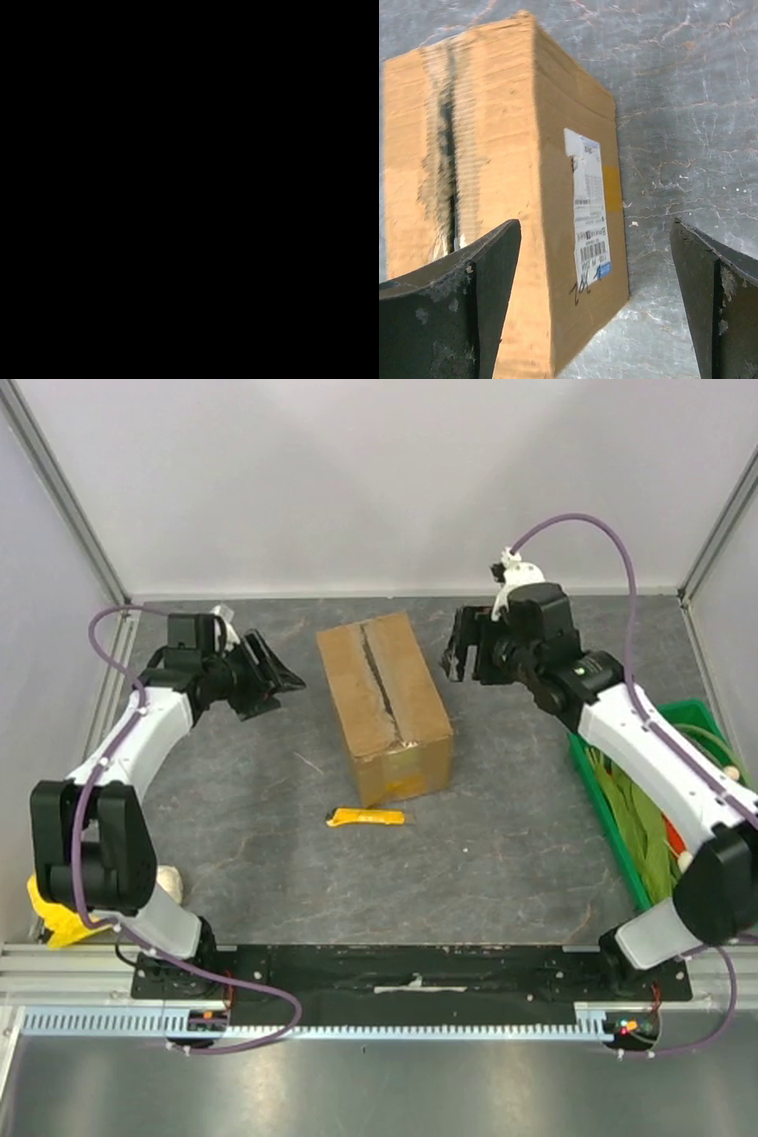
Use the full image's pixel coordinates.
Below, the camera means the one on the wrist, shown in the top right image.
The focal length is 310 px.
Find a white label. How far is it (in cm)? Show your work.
Pixel: (588, 208)
Endpoints: (582, 135), (594, 280)
Size in the image = √((594 - 582)² + (280 - 135)²) = 145 px
True size ≈ 12.5 cm
Distance = focal length × true size / size in the image = 310 × 12.5 / 145 = 26.7 cm
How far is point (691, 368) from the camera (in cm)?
33.0
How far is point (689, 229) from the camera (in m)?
0.126
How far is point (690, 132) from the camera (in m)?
0.345
